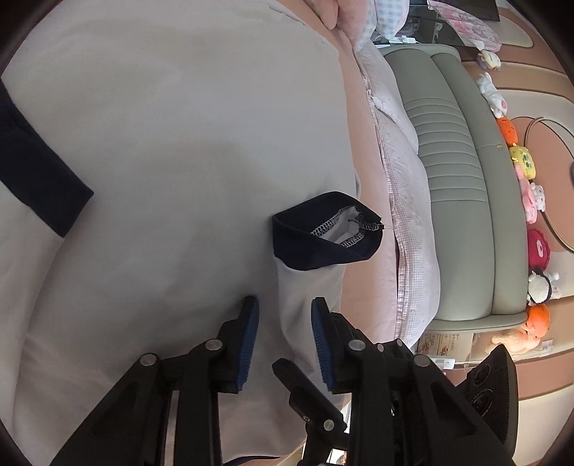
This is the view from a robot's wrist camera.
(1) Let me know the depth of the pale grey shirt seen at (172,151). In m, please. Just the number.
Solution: 0.072
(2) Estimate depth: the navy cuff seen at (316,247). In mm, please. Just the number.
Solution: 116
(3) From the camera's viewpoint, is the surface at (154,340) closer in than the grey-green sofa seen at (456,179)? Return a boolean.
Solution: True
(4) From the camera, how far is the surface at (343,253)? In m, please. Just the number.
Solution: 0.126
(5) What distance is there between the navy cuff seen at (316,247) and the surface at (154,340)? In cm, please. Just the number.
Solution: 9.0
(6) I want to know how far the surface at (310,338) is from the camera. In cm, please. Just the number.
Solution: 14.0
